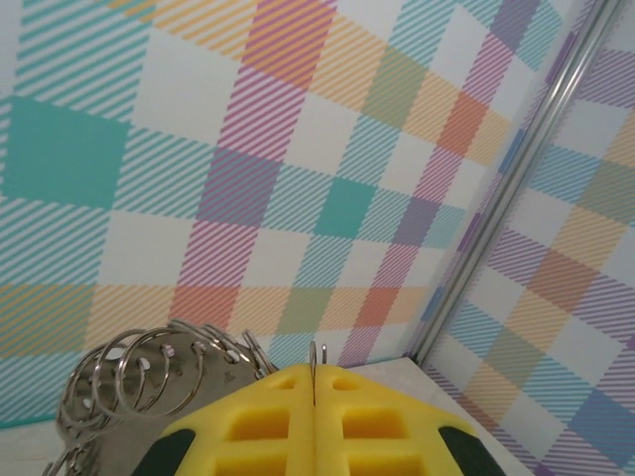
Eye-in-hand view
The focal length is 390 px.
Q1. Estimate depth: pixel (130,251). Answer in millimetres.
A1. 418 mm

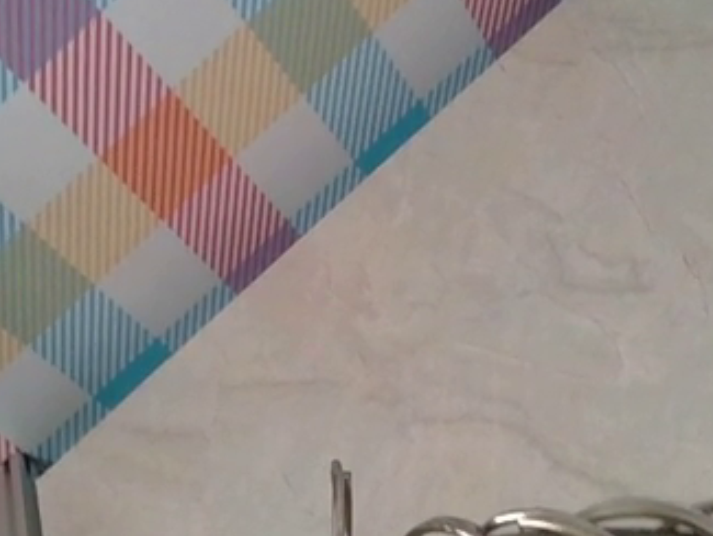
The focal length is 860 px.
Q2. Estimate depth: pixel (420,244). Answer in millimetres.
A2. 679 mm

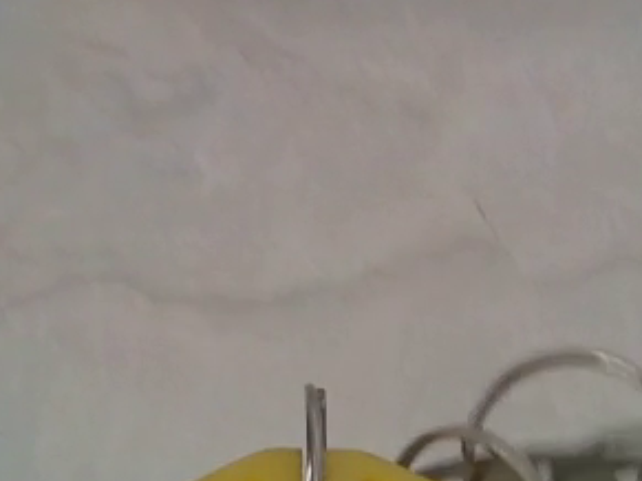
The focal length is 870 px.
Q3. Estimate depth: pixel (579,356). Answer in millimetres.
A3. 305 mm

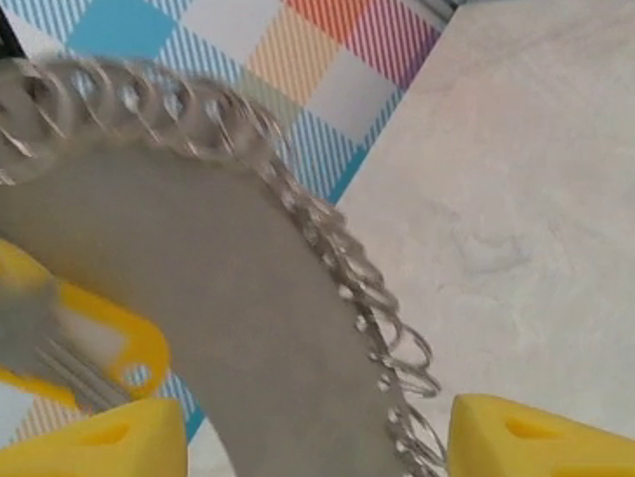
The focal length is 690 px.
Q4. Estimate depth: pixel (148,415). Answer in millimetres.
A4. 85 mm

